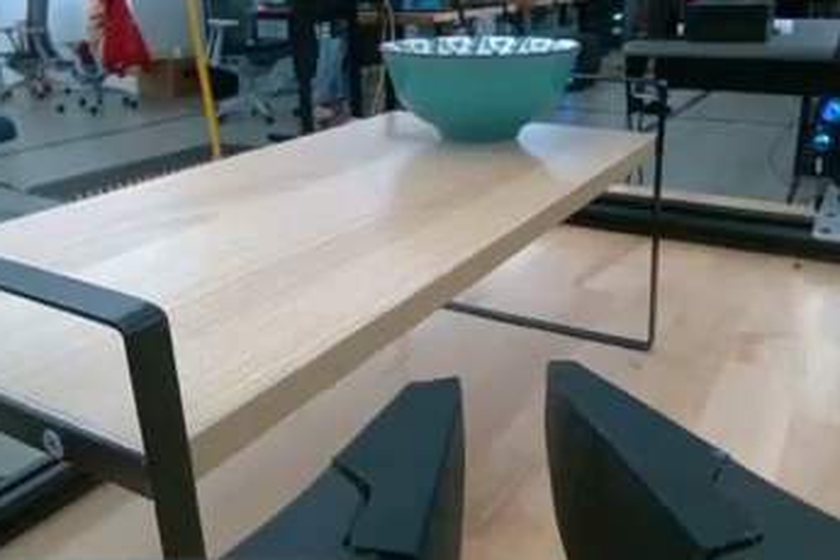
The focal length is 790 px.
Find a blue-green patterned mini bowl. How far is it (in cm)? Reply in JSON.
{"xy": [476, 84], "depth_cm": 44.8}
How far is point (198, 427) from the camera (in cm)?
20.5
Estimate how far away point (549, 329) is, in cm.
60.3
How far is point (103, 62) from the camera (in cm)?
436.3
